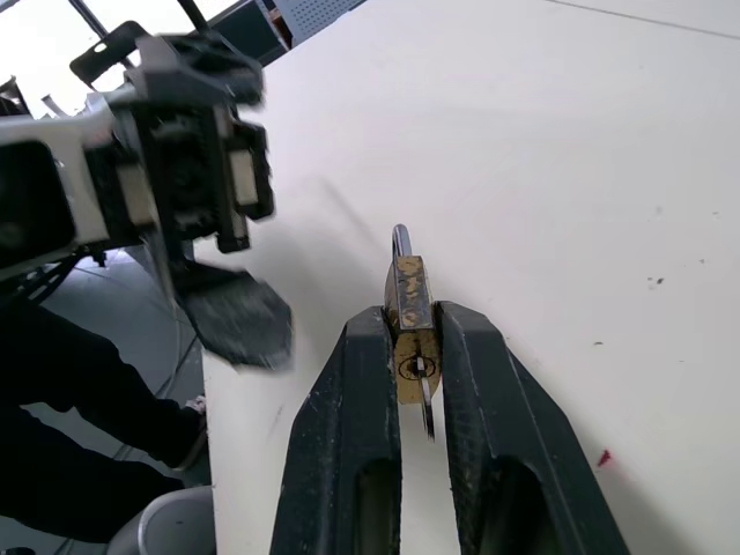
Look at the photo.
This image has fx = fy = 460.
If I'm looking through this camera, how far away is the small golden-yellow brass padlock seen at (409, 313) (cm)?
The camera is 9.2 cm from the small golden-yellow brass padlock seen at (409, 313).
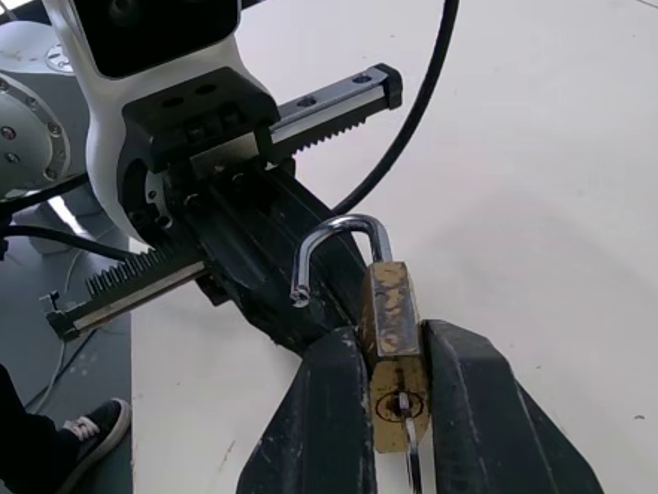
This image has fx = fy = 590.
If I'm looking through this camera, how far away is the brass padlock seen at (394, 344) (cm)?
The camera is 9.2 cm from the brass padlock seen at (394, 344).
